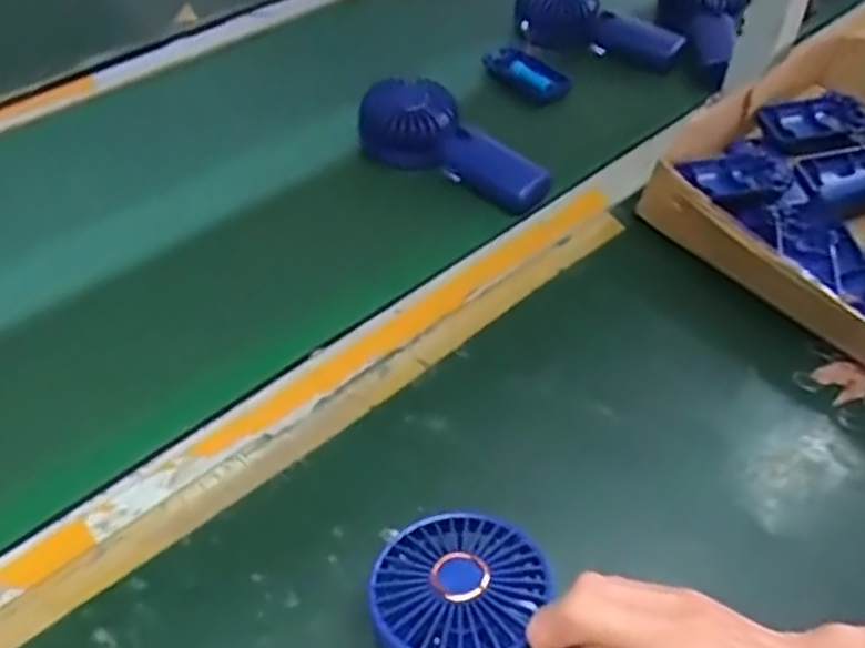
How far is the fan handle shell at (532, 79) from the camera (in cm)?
77.8
